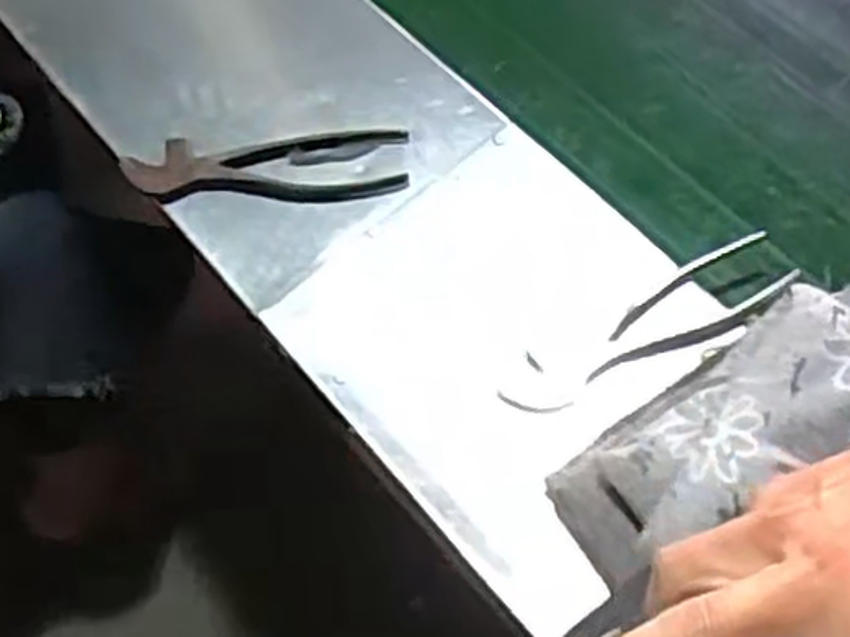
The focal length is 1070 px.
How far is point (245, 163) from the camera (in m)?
0.73
